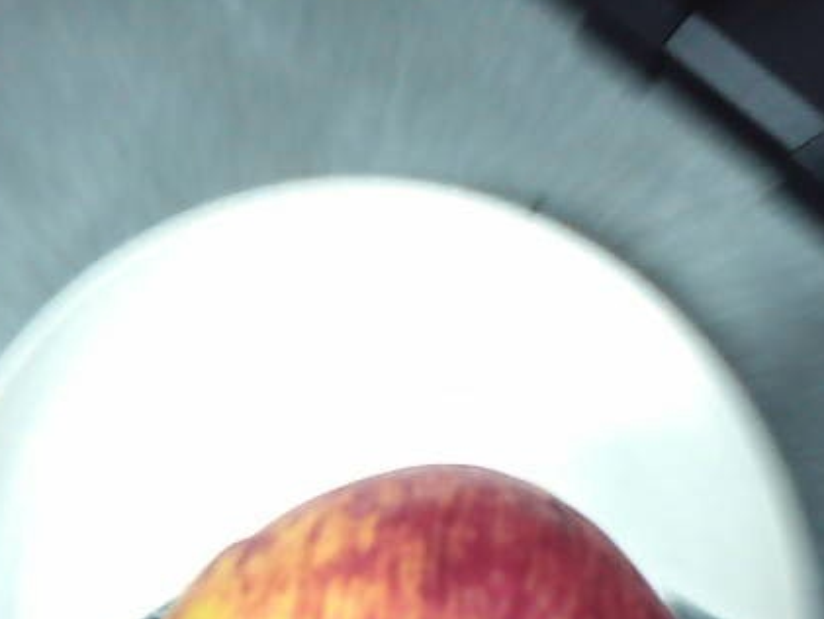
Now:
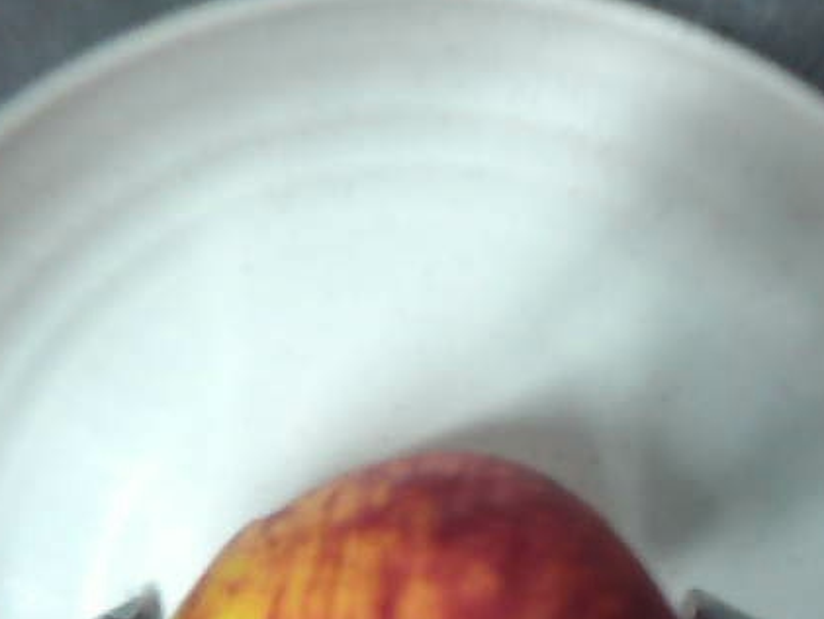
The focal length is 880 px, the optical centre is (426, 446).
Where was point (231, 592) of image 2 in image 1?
moved
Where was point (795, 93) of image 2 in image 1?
[557, 230]
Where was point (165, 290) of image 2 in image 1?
[192, 365]
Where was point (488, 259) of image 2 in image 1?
[394, 336]
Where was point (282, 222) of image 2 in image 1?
[264, 319]
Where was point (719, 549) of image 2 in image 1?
hidden
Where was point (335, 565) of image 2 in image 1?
moved
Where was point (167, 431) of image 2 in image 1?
[193, 455]
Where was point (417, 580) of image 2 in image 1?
moved
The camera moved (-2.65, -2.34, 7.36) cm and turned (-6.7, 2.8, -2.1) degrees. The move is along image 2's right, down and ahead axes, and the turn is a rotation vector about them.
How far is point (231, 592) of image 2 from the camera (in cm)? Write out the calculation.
Same point in image 1: it moved, so can't triangulate
Depth by eye ≈ 9.0 cm
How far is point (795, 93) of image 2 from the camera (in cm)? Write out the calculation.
Same point in image 1: (557, 230)
Lens distortion: small
Corrected for the turn = (557, 230) rotated by (6.7, -2.8, 2.1) degrees = (527, 123)
Shift in x = 527 − 795 = -268 px
Pixels from centre = 527 − 426 = 101 px
Depth = (focal length × move right − pixels from centre × move ahead) ÷ shift = (880 × (-2.65) − 101 × 7.36) ÷ (-268) = (-2332 − 743.36) ÷ (-268) = -3075.36 ÷ (-268) = 11.5 cm
